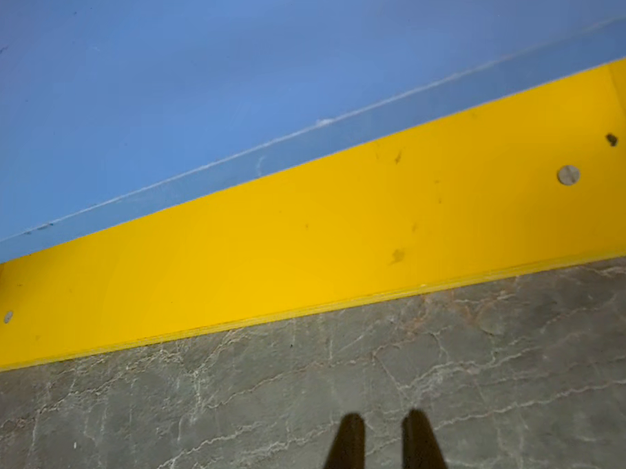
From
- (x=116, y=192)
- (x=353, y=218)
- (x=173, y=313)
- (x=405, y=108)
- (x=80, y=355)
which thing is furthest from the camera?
(x=80, y=355)

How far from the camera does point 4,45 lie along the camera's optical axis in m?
0.24

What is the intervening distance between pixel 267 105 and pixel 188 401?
22.6 cm

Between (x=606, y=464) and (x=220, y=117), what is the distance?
18.3 centimetres

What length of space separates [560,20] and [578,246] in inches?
5.27

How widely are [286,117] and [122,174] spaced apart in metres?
0.06

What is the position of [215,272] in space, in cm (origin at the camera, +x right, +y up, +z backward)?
(-5.7, -2.0, -30.3)

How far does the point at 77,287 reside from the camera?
1.237 feet

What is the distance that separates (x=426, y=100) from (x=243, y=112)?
2.01 inches

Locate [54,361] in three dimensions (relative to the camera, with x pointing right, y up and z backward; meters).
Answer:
(-0.180, -0.081, -0.374)

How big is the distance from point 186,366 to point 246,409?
56 mm

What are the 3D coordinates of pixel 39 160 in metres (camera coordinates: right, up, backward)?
(-0.095, 0.026, -0.177)

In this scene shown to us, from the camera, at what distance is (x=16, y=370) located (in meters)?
0.41

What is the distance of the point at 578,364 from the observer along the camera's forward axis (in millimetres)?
187

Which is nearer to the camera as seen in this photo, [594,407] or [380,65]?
[380,65]

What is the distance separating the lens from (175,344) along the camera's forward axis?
32.1cm

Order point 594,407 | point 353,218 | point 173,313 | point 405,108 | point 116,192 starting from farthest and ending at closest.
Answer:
1. point 173,313
2. point 353,218
3. point 594,407
4. point 116,192
5. point 405,108

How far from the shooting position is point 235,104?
0.415ft

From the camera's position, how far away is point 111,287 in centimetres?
35.4

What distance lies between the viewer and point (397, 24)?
10.4 cm

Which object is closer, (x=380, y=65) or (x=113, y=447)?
(x=380, y=65)

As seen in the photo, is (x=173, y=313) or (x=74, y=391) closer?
(x=173, y=313)

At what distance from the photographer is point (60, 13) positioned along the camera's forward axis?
0.720 feet
